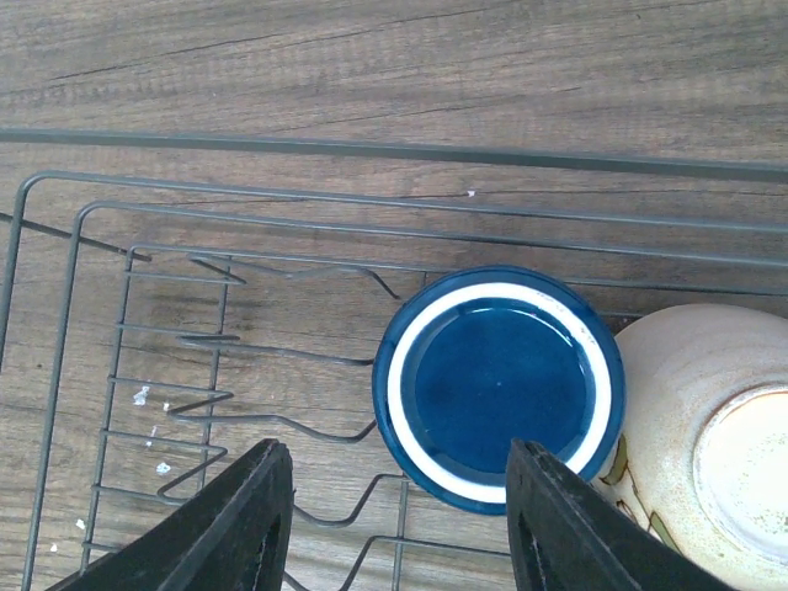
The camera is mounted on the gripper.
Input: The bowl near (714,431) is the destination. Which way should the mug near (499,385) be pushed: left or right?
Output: right
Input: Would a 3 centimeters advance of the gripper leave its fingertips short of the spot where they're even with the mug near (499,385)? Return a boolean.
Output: true
